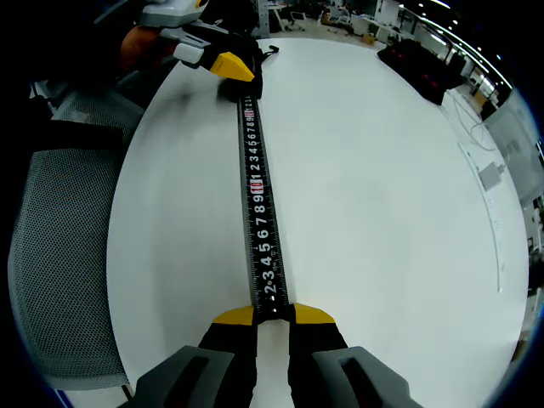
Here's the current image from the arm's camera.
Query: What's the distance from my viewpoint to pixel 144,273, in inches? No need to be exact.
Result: about 5 in
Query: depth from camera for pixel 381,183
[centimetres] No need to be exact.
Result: about 16 cm
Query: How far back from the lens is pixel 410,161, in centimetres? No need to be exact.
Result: about 16 cm
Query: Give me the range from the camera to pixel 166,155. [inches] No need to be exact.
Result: about 7 in
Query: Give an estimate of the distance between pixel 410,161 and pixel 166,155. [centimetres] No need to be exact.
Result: about 29 cm
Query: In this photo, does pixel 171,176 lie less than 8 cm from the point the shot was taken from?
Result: no
